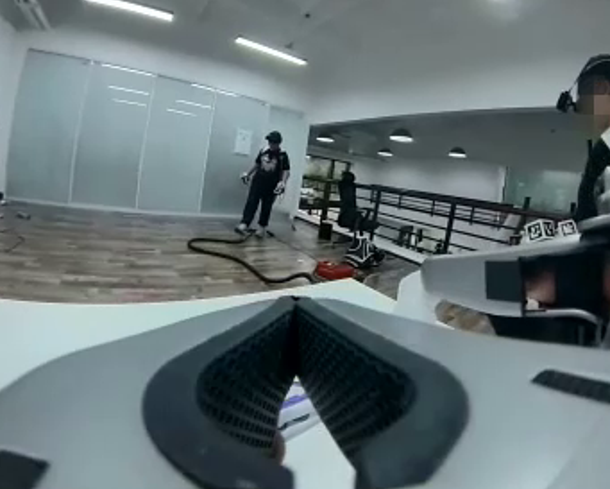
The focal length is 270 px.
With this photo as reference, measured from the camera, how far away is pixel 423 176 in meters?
4.972

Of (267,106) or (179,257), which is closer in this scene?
(179,257)

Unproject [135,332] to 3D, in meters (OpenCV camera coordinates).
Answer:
(-0.275, 0.158, 0.412)

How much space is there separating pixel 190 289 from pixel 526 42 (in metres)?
4.097

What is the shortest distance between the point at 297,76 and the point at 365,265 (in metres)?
3.986

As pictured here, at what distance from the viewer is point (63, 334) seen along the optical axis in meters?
0.341

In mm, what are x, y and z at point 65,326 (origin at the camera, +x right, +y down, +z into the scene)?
(-376, 156, 355)

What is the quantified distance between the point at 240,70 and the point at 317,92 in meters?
1.638

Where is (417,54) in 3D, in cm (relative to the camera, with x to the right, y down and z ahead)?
(161.6, -250.6, 294.3)

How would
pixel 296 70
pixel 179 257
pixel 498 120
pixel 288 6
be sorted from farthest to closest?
pixel 296 70 → pixel 498 120 → pixel 288 6 → pixel 179 257

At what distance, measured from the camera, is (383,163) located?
5.361 meters

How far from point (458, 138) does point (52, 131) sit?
6.776 m

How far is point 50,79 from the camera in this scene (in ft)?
8.215

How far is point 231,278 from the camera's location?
2451 mm

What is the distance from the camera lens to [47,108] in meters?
2.629

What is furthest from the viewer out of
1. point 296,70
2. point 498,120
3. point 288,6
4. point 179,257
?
point 296,70

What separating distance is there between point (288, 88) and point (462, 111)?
10.918ft

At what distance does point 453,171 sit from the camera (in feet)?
15.189

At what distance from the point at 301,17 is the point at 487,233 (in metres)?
4.356

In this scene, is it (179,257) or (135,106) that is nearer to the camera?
(179,257)

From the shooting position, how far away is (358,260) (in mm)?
3119

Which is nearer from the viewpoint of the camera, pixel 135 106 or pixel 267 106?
pixel 135 106

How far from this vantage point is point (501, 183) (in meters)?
4.124
